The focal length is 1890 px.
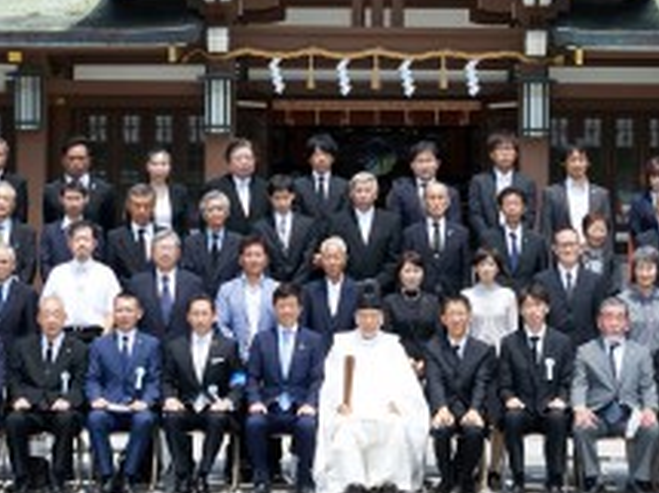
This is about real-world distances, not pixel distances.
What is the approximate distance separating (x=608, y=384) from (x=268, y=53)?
11772 mm

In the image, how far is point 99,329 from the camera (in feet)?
39.8

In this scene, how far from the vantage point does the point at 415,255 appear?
39.0 ft

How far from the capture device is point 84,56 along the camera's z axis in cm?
2335

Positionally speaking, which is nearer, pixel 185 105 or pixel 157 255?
pixel 157 255

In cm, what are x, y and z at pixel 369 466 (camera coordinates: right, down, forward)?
(24, 130, 1120)

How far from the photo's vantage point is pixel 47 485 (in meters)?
11.3

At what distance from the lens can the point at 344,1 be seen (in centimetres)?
2289

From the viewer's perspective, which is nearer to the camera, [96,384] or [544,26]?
[96,384]

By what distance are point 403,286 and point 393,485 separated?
1.39 m

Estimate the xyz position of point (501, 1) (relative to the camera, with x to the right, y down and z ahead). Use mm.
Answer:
(2036, -2908, 22277)

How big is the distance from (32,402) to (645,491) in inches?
144

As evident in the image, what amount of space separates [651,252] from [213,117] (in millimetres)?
10989

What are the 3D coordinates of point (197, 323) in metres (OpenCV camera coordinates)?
(-0.79, 0.46, 11.35)

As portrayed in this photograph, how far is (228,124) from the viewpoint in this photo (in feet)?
73.5

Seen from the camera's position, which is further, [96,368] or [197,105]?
[197,105]

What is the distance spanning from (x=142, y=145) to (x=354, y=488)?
13.6m

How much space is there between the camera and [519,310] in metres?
11.7

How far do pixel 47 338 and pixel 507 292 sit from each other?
9.44ft

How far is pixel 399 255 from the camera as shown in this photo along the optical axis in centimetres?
1267

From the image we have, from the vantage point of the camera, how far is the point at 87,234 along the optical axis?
12013 millimetres
